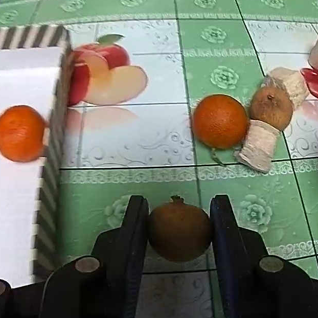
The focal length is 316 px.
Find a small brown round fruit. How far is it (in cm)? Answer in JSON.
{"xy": [179, 228], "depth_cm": 10.5}
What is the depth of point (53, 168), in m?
0.151
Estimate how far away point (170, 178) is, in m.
0.173
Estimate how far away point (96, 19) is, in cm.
26.1
